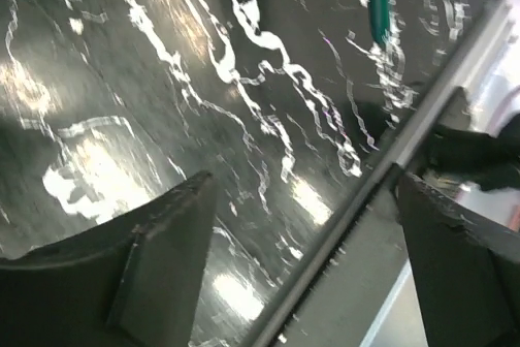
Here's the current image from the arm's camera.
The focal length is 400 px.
Q: Is the gripper going to be short of the green handle even after moving 8.4 cm in the direction it points? Return a boolean.
A: true
Q: side-to-side offset of the green handle from fingertips
A: My estimate is 5.0 cm to the right.
